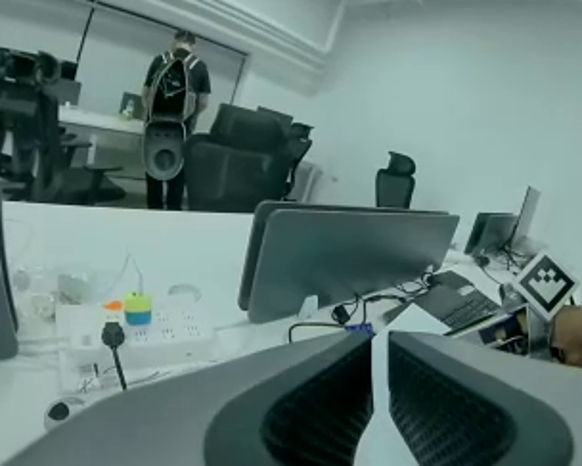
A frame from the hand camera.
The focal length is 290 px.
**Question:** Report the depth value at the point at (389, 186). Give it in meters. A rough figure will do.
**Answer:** About 2.1m.

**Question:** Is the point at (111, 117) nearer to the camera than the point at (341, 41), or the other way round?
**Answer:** The point at (111, 117).

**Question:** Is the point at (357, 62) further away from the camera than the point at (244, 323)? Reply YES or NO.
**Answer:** YES.

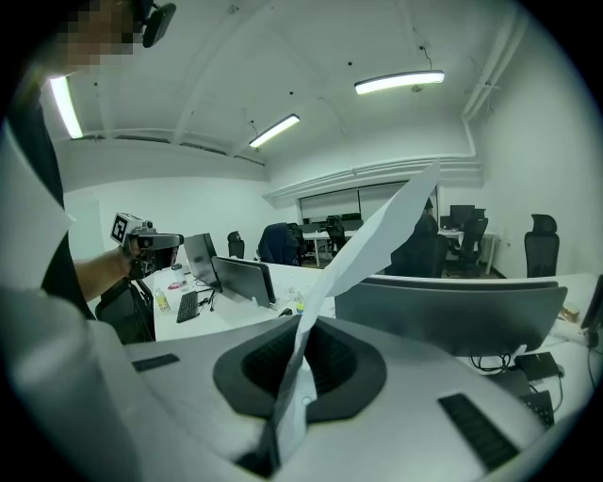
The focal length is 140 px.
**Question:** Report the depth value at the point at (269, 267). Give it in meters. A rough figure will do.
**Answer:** About 1.5m.

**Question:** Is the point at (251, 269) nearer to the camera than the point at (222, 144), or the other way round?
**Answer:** The point at (251, 269).

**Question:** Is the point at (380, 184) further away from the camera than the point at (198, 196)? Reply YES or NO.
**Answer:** YES.

